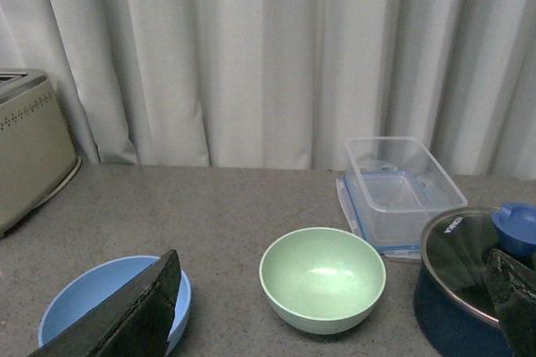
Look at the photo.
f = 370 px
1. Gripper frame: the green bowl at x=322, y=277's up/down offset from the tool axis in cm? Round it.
down by 26 centimeters
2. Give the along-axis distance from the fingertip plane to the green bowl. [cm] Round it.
25 centimeters
